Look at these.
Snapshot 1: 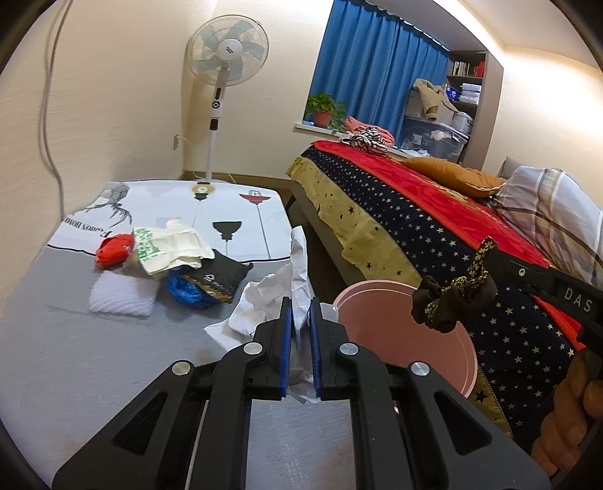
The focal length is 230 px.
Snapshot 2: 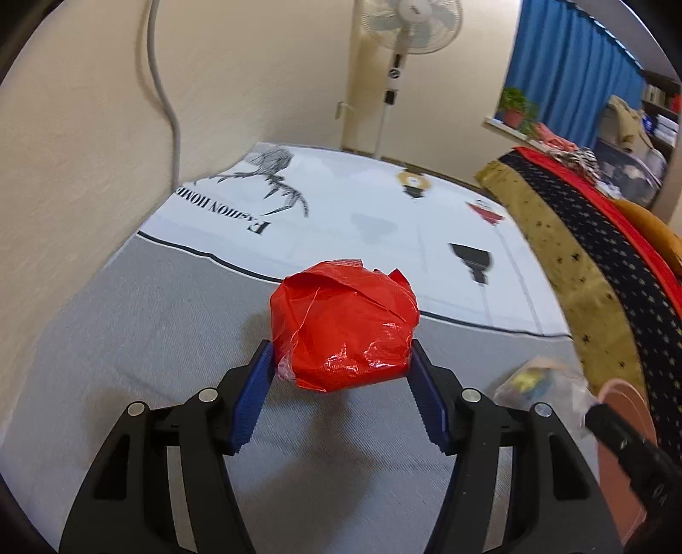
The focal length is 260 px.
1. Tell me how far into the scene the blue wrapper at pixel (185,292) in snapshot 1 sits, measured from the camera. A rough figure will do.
Close to 221 millimetres.
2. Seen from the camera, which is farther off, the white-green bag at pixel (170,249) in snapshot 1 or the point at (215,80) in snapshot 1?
The point at (215,80) in snapshot 1 is the more distant one.
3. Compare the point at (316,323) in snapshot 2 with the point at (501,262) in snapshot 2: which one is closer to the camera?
The point at (316,323) in snapshot 2.
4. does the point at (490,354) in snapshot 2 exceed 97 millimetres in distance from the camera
Yes
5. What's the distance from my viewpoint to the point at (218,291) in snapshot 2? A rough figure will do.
That's 186 millimetres.
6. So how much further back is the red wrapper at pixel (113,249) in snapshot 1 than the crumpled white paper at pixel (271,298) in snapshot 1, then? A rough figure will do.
That's about 105 millimetres.
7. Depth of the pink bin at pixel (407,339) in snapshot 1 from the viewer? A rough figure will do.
Around 387 millimetres.
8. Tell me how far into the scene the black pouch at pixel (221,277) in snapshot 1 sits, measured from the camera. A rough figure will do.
The camera is 255 millimetres from the black pouch at pixel (221,277) in snapshot 1.
